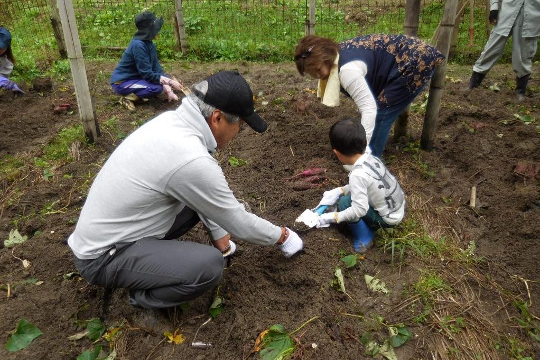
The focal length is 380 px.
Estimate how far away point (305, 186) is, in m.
3.445
